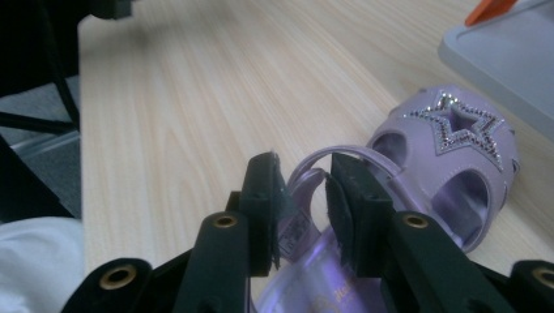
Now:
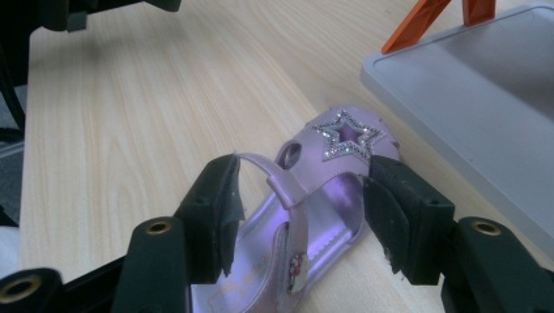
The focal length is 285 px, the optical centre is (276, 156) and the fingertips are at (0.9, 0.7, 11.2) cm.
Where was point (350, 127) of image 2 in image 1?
[460, 112]
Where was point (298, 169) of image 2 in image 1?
[412, 165]
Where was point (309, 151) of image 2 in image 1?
[416, 143]
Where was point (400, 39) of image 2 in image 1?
[489, 8]
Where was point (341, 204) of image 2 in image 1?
[444, 206]
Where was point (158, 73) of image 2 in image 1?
[209, 58]
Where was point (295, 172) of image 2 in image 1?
[411, 169]
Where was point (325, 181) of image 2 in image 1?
[447, 180]
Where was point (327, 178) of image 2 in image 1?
[447, 175]
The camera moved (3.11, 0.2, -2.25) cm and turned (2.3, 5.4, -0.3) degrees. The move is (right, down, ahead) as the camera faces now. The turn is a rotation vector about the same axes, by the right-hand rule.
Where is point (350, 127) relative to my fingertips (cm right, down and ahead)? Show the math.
In image 1: (460, 112)
Lens distortion: small
Corrected for the turn = (460, 112) rotated by (-2.3, -5.4, 0.3) degrees = (423, 127)
Parallax in x = 423 − 350 = 73 px
Pixels from centre = 423 − 276 = 147 px
Depth = (focal length × move right − pixels from centre × move ahead) / parallax = (285 × 3.11 − 147 × (-2.25)) / 73 = (886.35 − (-330.75)) / 73 = 1217.1 / 73 = 16.7 cm
Right of the camera = (x − centre x) × depth / focal length = (350 − 276) × 16.7 / 285 = 4.3 cm
Down from the camera = (y − centre y) × depth / focal length = (127 − 156) × 16.7 / 285 = -1.7 cm
Offset = (right, down, depth) − fingertips = (4.3, -1.7, 16.7) − (0.9, 0.7, 11.2) = (3.4, -2.4, 5.5) cm
Between the fingers? no
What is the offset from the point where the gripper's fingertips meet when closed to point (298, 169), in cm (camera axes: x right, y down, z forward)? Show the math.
In image 1: (412, 165)
Lens distortion: small
Corrected for the turn = (412, 165) rotated by (-2.3, -5.4, 0.3) degrees = (381, 177)
Parallax in x = 381 − 298 = 83 px
Pixels from centre = 381 − 276 = 105 px
Depth = (focal length × move right − pixels from centre × move ahead) / parallax = (285 × 3.11 − 105 × (-2.25)) / 83 = (886.35 − (-236.25)) / 83 = 1122.6 / 83 = 13.5 cm
Right of the camera = (x − centre x) × depth / focal length = (298 − 276) × 13.5 / 285 = 1.0 cm
Down from the camera = (y − centre y) × depth / focal length = (169 − 156) × 13.5 / 285 = 0.6 cm
Offset = (right, down, depth) − fingertips = (1.0, 0.6, 13.5) − (0.9, 0.7, 11.2) = (0.1, -0.1, 2.3) cm
Between the fingers? no
